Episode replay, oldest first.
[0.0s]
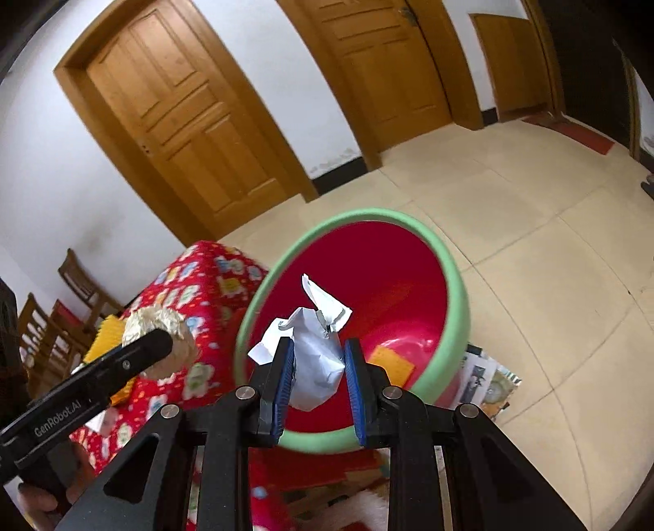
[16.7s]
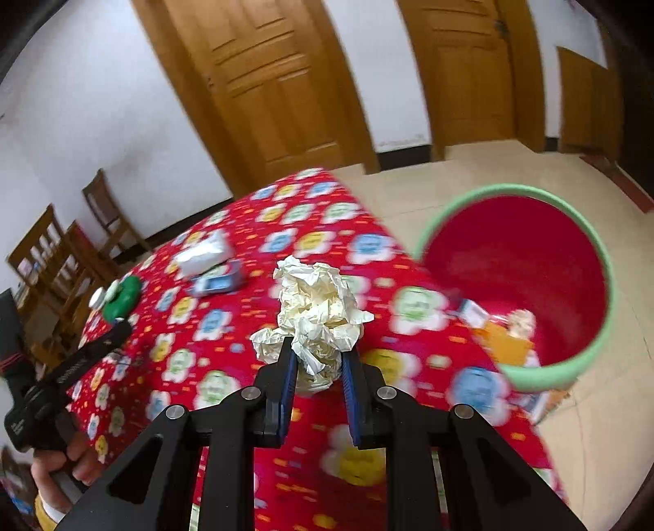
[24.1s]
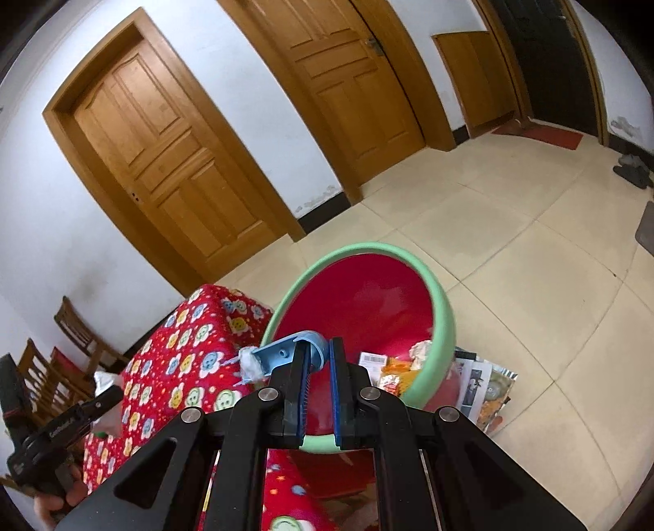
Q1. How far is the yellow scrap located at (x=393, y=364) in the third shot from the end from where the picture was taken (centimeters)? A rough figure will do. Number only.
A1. 38

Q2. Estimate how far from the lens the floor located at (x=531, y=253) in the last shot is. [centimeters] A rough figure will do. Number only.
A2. 70

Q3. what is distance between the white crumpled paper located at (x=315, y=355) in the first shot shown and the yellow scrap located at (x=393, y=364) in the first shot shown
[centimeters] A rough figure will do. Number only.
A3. 30

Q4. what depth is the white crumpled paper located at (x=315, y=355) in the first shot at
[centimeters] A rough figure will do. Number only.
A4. 13

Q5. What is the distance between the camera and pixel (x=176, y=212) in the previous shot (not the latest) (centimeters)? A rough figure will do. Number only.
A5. 168

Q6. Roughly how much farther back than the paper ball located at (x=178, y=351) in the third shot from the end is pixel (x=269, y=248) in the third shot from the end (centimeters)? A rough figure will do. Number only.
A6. 128

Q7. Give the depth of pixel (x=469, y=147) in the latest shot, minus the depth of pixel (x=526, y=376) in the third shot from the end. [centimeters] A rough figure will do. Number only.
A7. 97

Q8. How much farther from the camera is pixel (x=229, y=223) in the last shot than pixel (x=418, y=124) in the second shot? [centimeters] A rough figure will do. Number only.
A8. 48

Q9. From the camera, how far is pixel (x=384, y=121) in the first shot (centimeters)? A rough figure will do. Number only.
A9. 146

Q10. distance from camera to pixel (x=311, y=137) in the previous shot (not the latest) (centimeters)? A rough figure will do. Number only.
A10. 148

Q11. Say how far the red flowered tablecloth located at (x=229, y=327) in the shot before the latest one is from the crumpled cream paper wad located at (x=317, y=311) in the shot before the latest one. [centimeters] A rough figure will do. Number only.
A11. 13

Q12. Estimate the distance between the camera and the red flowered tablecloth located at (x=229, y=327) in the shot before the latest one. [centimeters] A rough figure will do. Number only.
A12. 21

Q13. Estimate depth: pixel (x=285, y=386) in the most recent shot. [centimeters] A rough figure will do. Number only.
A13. 9

